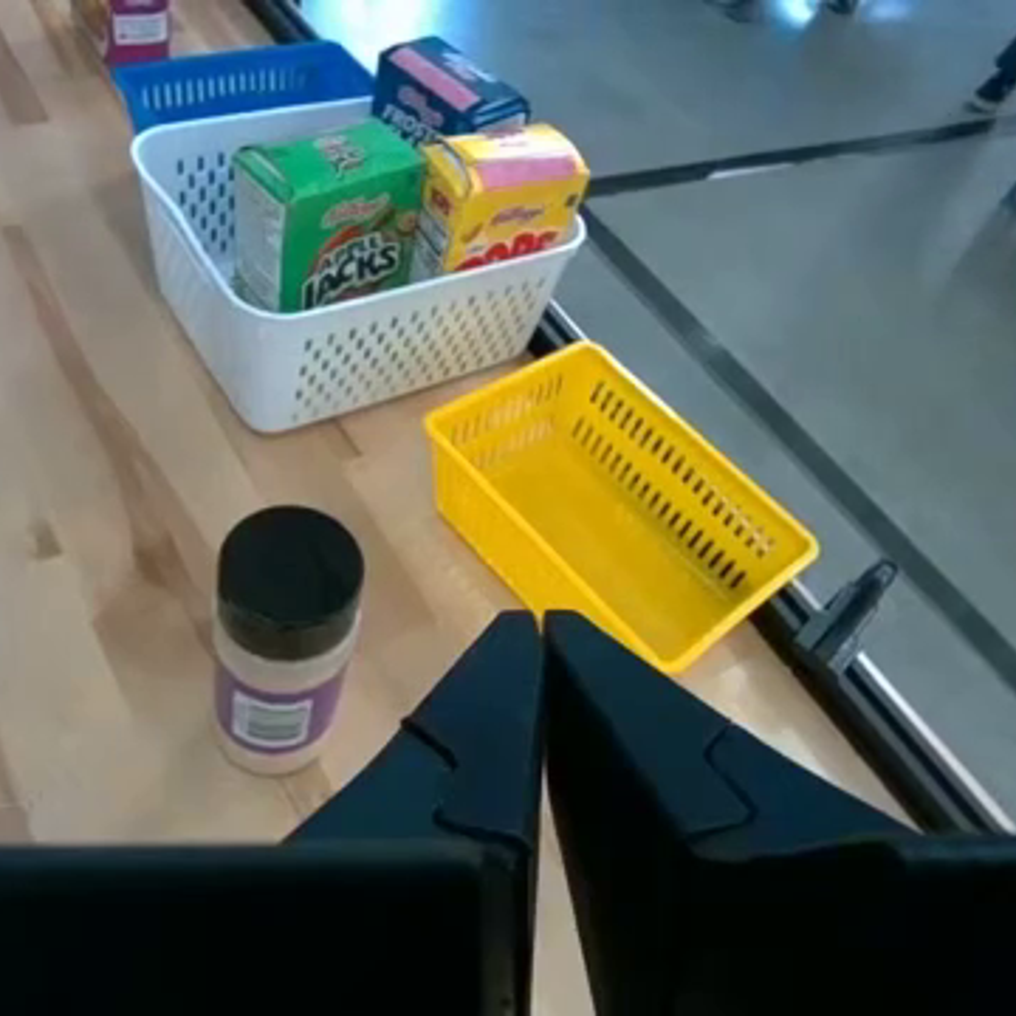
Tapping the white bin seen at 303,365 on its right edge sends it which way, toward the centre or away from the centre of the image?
away from the centre
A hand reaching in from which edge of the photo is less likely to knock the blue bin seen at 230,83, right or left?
right
